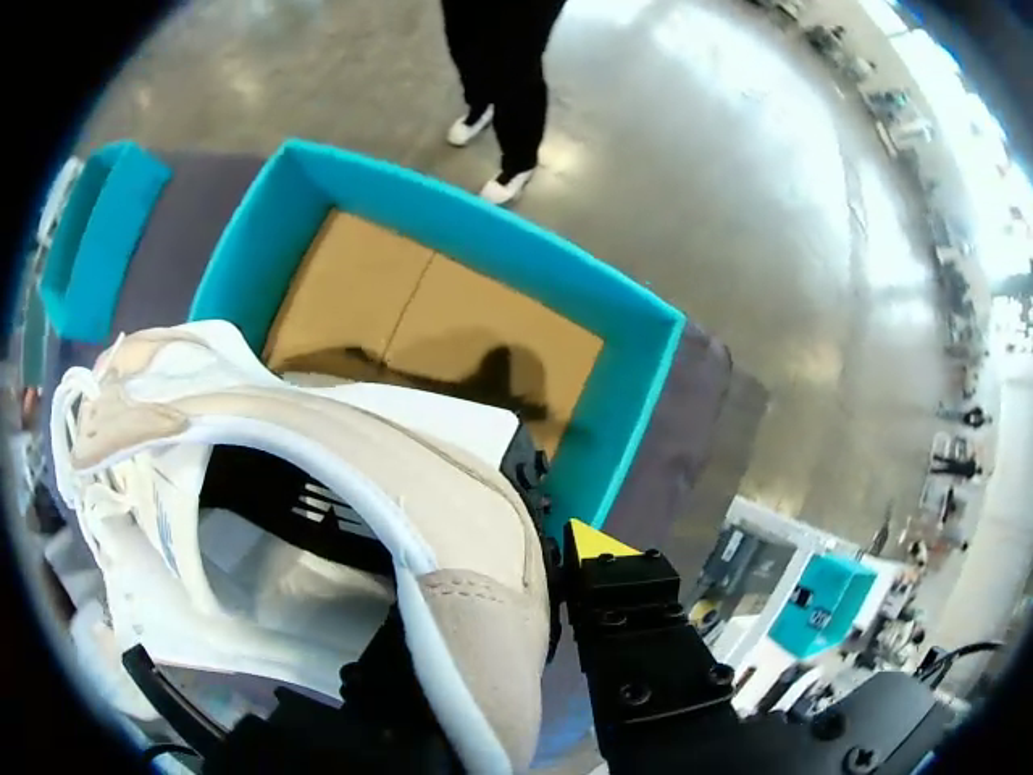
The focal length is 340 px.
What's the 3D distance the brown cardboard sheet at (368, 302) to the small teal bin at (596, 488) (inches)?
11.2

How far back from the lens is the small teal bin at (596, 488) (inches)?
10.3

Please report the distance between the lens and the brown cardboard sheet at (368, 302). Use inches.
12.3

